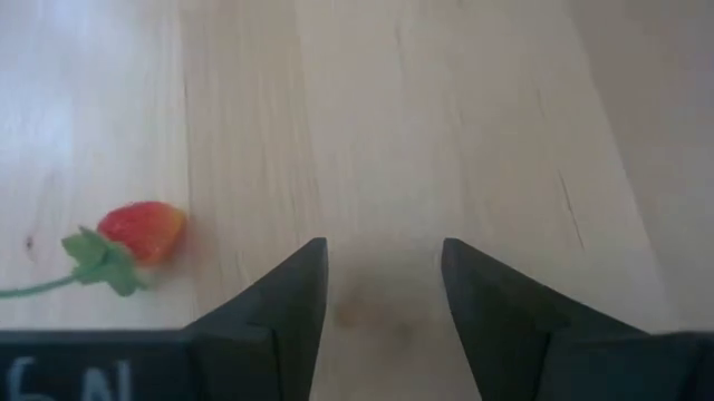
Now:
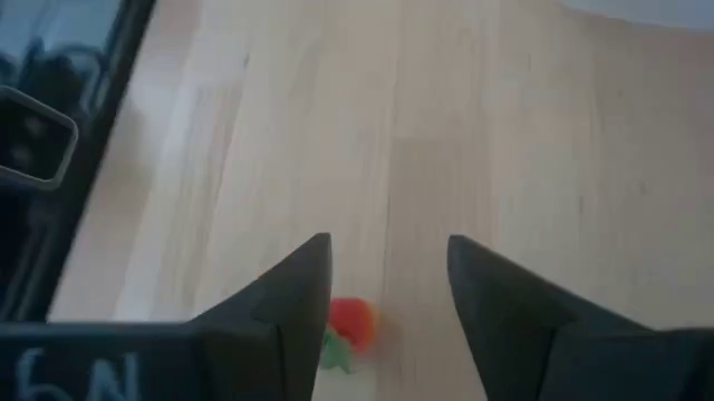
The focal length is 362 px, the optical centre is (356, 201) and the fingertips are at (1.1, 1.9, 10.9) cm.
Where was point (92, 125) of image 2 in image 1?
out of view
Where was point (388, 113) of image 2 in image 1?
out of view
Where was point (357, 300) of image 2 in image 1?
[157, 205]
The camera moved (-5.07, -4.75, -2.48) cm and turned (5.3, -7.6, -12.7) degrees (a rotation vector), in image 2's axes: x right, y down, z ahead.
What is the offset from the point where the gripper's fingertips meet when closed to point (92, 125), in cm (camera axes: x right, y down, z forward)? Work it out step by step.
In image 1: out of view, so can't triangulate
Depth ≈ 23.9 cm
Right of the camera ≈ -17.7 cm
Down from the camera ≈ -5.1 cm
From the fingertips = (right, down, depth) − fingertips = (-17.7, -5.1, 23.9) − (1.1, 1.9, 10.9) = (-18.8, -7.0, 13.0) cm
Is that point where the fingertips would close? no
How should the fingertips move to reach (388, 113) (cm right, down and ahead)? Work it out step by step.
In image 1: out of view, so can't triangulate
Depth ≈ 19.4 cm
Right of the camera = (x − centre x) × depth ÷ focal length = (388 − 356) × 19.4 ÷ 362 = 1.7 cm
Down from the camera = (y − centre y) × depth ÷ focal length = (113 − 201) × 19.4 ÷ 362 = -4.7 cm
From the fingertips = (right, down, depth) − fingertips = (1.7, -4.7, 19.4) − (1.1, 1.9, 10.9) = (0.6, -6.6, 8.5) cm
Is that point where the fingertips would close? no
